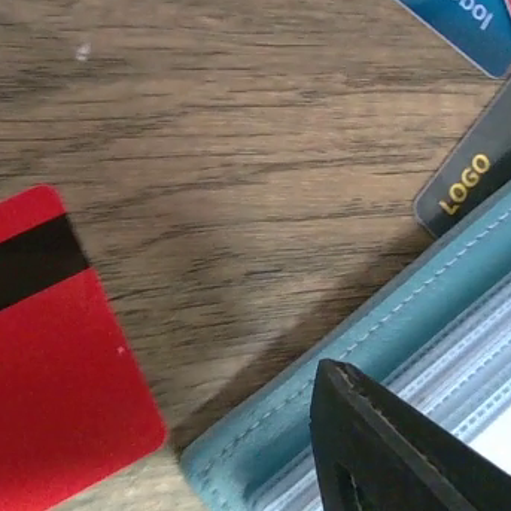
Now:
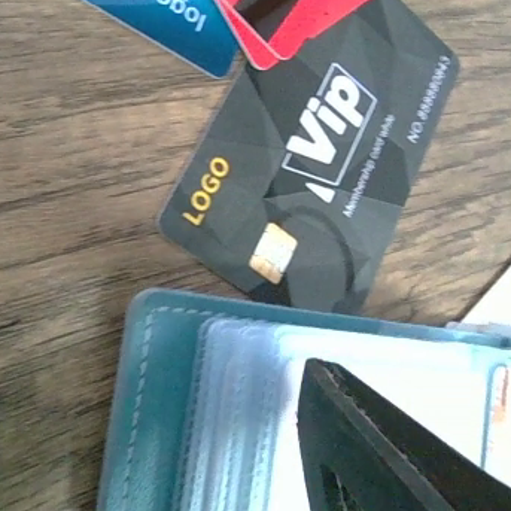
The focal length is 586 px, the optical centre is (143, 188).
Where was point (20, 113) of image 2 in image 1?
[310, 85]
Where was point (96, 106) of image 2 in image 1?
[376, 88]
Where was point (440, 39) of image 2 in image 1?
out of view
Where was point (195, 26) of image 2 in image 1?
[481, 23]
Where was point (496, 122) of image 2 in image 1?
out of view
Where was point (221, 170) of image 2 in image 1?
[482, 167]
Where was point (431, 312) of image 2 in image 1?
out of view
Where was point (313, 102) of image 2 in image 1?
out of view
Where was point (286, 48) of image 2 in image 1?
out of view
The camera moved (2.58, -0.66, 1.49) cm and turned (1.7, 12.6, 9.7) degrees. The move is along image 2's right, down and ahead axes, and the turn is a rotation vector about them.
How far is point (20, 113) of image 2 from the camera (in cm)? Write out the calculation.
Same point in image 1: (310, 85)
Lens distortion: small
Without the rotation = (310, 85) rotated by (-1.7, -12.6, -9.7) degrees = (160, 91)
Parallax in x = 160 − 20 = 140 px
Pixels from centre = 160 − 143 = 17 px
Depth = (focal length × move right − pixels from centre × move ahead) ÷ parallax = (586 × 2.58 − 17 × 1.49) ÷ 140 = (1511.88 − 25.33) ÷ 140 = 1486.55 ÷ 140 = 10.6 cm
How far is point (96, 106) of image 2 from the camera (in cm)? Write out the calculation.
Same point in image 1: (376, 88)
Lens distortion: small
Without the rotation = (376, 88) rotated by (-1.7, -12.6, -9.7) degrees = (219, 86)
Parallax in x = 219 − 96 = 123 px
Pixels from centre = 219 − 143 = 76 px
Depth = (focal length × move right − pixels from centre × move ahead) ÷ parallax = (586 × 2.58 − 76 × 1.49) ÷ 123 = (1511.88 − 113.24) ÷ 123 = 1398.64 ÷ 123 = 11.4 cm
